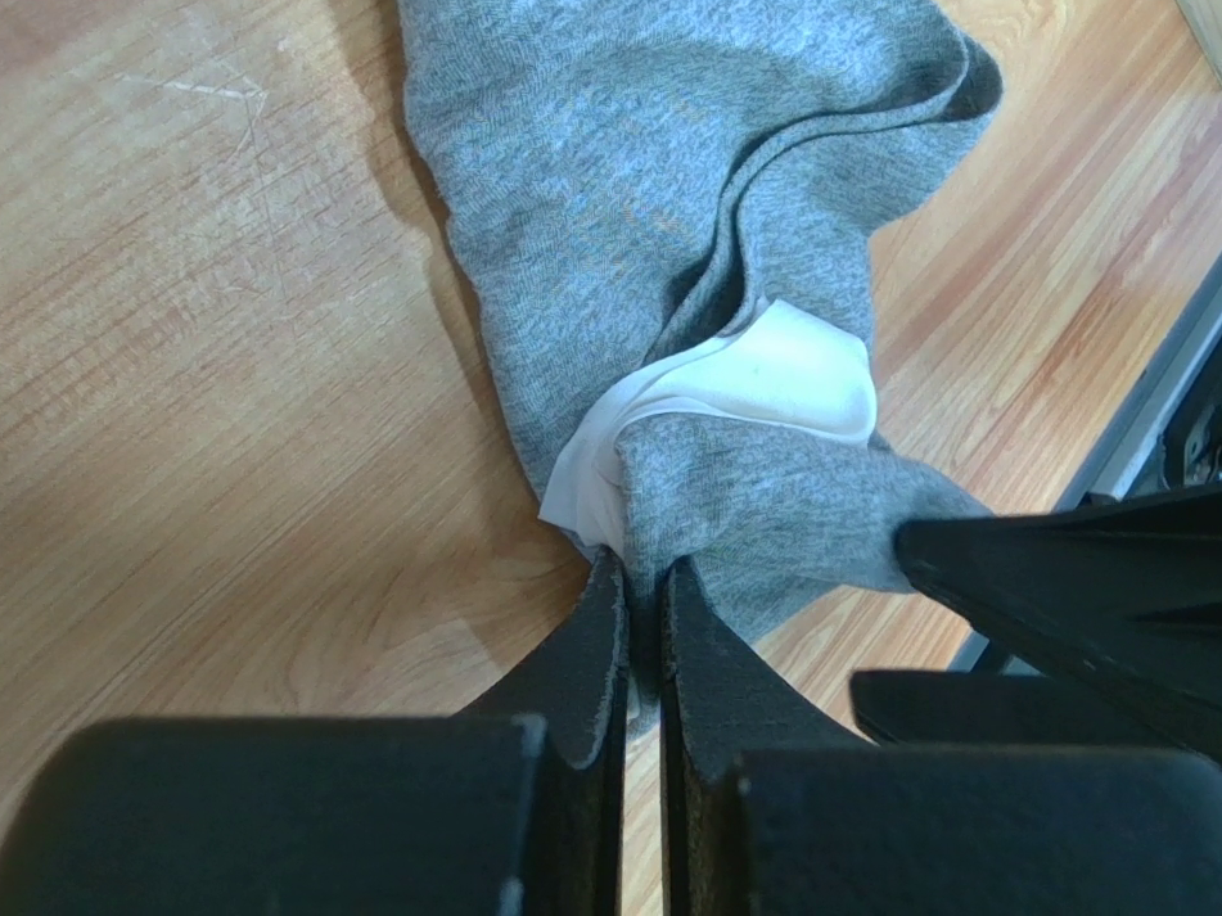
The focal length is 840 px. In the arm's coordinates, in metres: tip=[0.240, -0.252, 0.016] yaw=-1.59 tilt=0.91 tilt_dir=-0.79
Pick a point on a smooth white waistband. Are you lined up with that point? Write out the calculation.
Smooth white waistband: pixel (766, 377)
Spot straight below the gripper: (605, 547)
Offset right in the picture ≈ 0.017 m
Offset up in the picture ≈ 0.034 m
Picture right, in the arm's axes = (cos(yaw), sin(yaw)) = (cos(-1.59), sin(-1.59)) = (-0.019, -1.000)
Picture up, in the arm's axes = (-sin(yaw), cos(yaw)) = (1.000, -0.019)
Move = offset right × picture right + offset up × picture up = 0.017 × (-0.019, -1.000) + 0.034 × (1.000, -0.019) = (0.034, -0.018) m
Target = tip + move = (0.240, -0.252) + (0.034, -0.018) = (0.274, -0.270) m
Length of the move = √(0.034² + (-0.018)²) = 0.038 m
Lined up (within 0.02 m)? 0.038 ≥ 0.02, so no
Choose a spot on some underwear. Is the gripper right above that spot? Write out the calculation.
Underwear: pixel (668, 222)
Spot straight below the gripper: (605, 547)
Offset right in the picture ≈ 0.004 m
Offset up in the picture ≈ 0.060 m
Picture right, in the arm's axes = (cos(yaw), sin(yaw)) = (cos(-1.59), sin(-1.59)) = (-0.019, -1.000)
Picture up, in the arm's axes = (-sin(yaw), cos(yaw)) = (1.000, -0.019)
Move = offset right × picture right + offset up × picture up = 0.004 × (-0.019, -1.000) + 0.060 × (1.000, -0.019) = (0.060, -0.005) m
Target = tip + move = (0.240, -0.252) + (0.060, -0.005) = (0.300, -0.257) m
Length of the move = √(0.060² + (-0.005)²) = 0.060 m
Lined up (within 0.02 m)? 0.060 ≥ 0.02, so no
